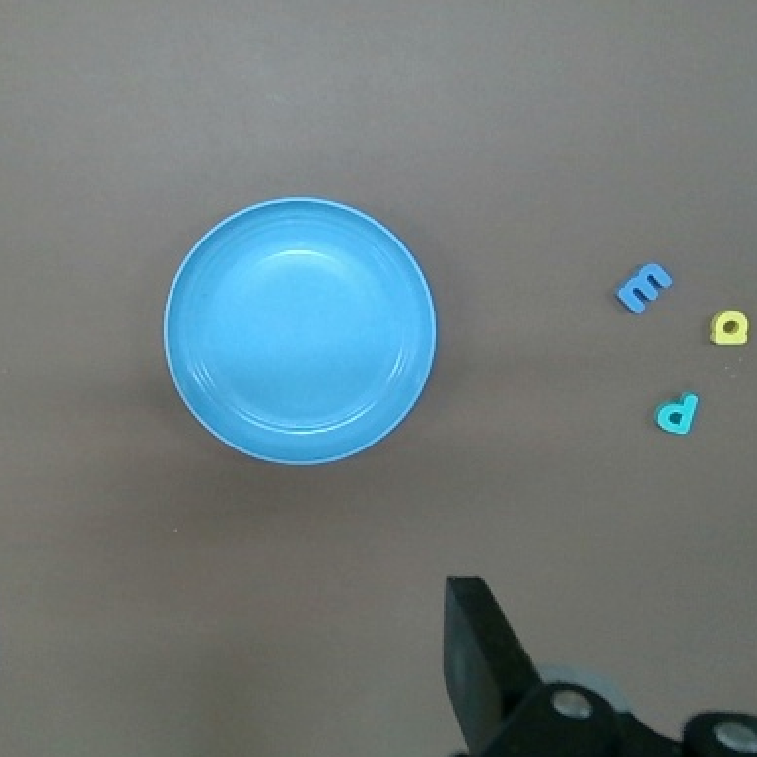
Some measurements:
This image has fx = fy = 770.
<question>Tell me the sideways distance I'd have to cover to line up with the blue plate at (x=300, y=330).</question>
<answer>It comes to 32 mm to the right.</answer>
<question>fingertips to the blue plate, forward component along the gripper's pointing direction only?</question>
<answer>410 mm forward.</answer>
